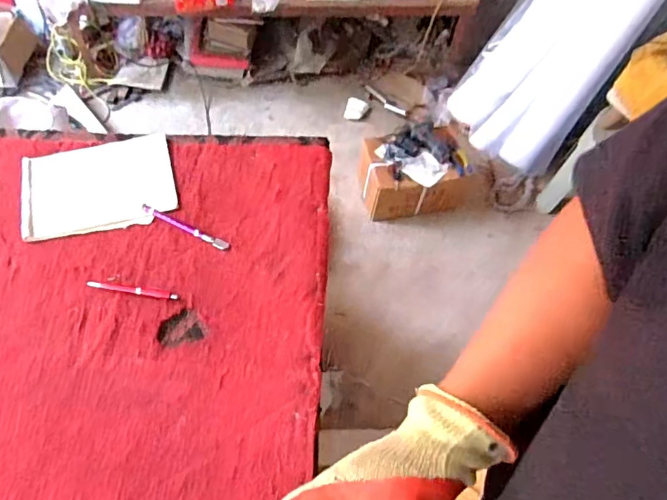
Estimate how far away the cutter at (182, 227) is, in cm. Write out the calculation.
Edge pixels: (142, 208), (229, 248)
Physical size parallel to the image plane ≈ 15.7 cm
Size in the image = √((229 - 142)² + (248 - 208)²) = 96 px
Focal length ≈ 490 px
Depth = focal length · physical size / size in the image = 490 · 15.7 / 96 = 80.1 cm
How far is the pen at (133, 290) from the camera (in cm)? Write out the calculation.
Edge pixels: (86, 285), (179, 296)
Physical size parallel to the image plane ≈ 14.5 cm
Size in the image = √((179 - 86)² + (296 - 285)²) = 94 px
Depth = focal length · physical size / size in the image = 490 · 14.5 / 94 = 75.6 cm
